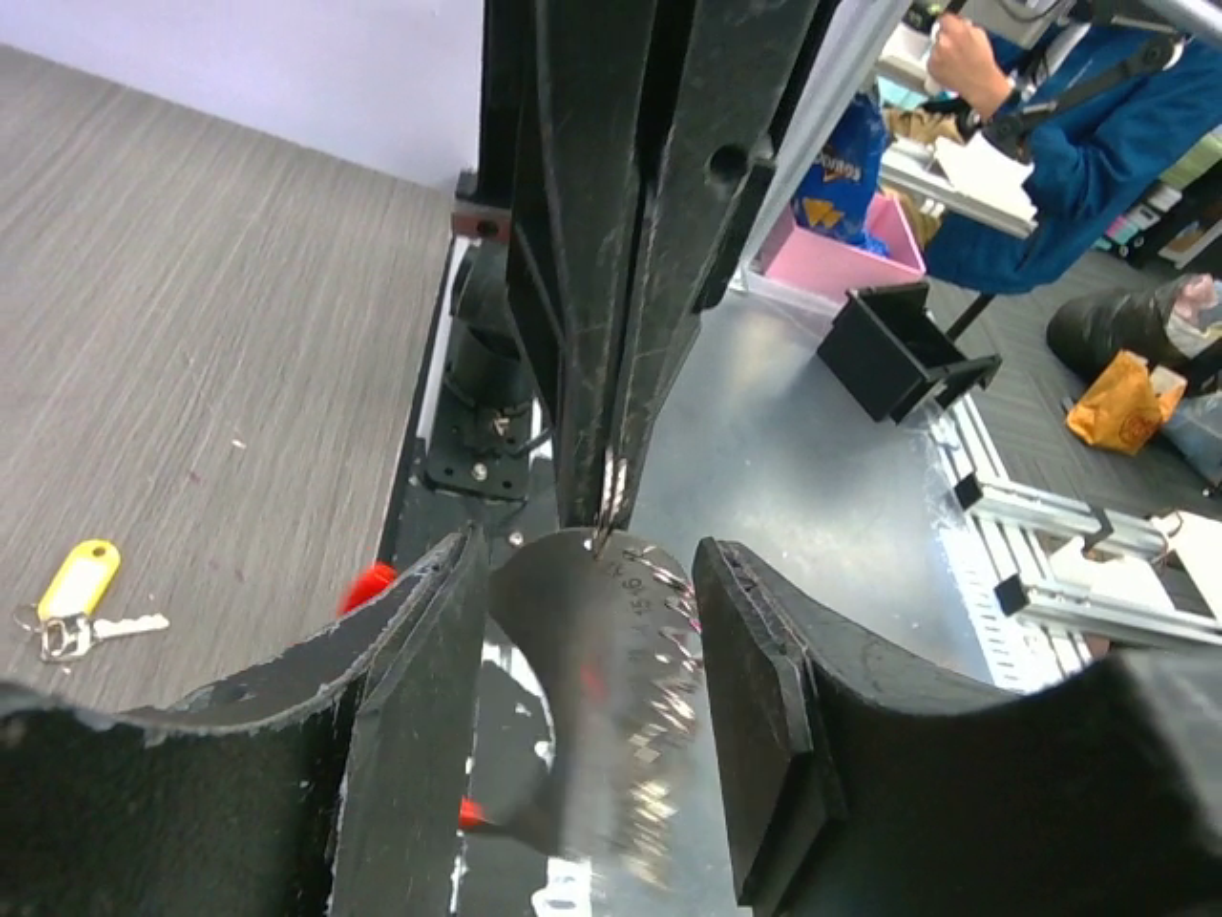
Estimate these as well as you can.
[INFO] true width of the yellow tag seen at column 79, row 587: 2.5cm
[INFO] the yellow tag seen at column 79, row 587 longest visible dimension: 4.3cm
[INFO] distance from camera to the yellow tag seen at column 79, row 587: 37.1cm
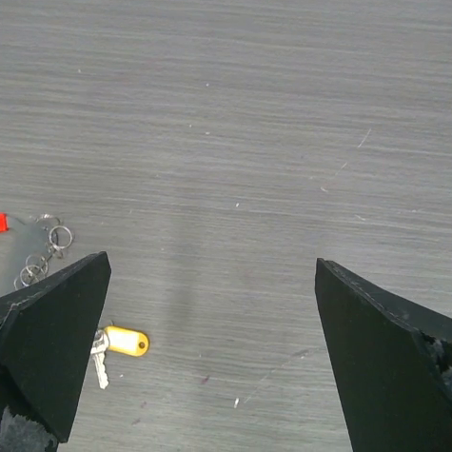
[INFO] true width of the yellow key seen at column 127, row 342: 2.2cm
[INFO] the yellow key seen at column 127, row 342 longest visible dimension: 3.9cm
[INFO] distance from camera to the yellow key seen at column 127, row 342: 35.2cm
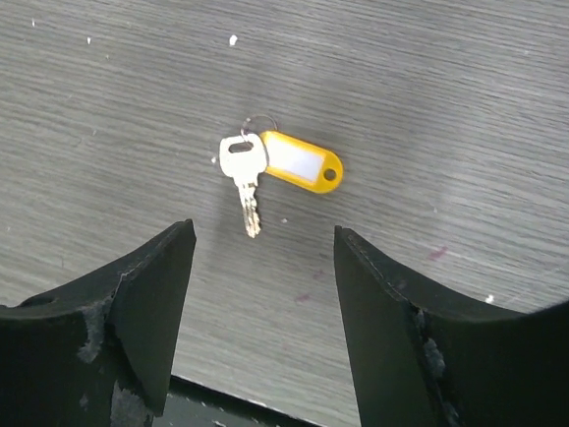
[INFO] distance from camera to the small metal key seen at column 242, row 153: 19.9cm
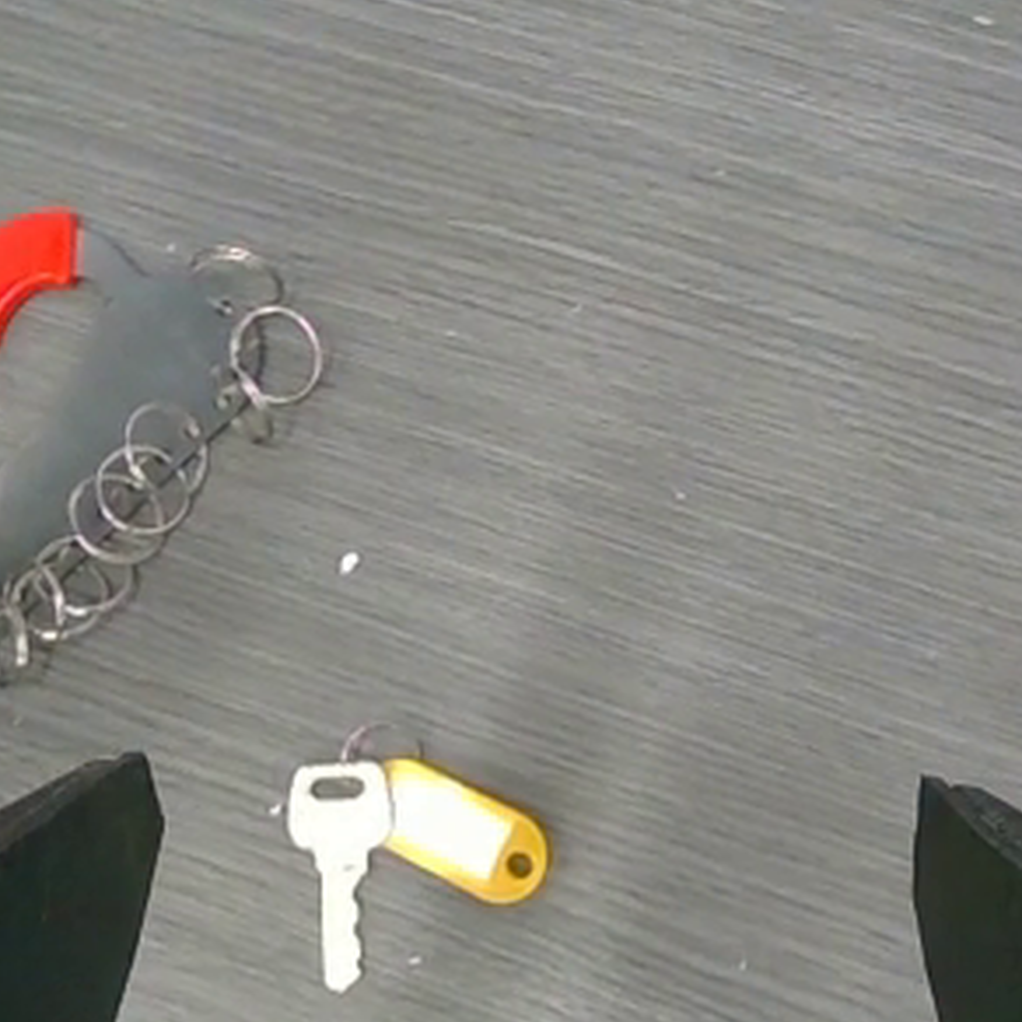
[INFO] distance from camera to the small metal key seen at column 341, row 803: 32.5cm
